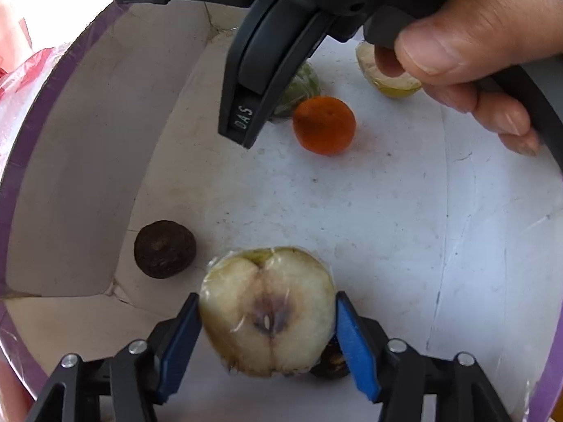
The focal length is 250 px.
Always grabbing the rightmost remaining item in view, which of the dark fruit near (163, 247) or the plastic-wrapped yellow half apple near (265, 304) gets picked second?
the dark fruit
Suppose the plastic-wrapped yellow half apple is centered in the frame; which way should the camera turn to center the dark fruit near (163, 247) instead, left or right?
left
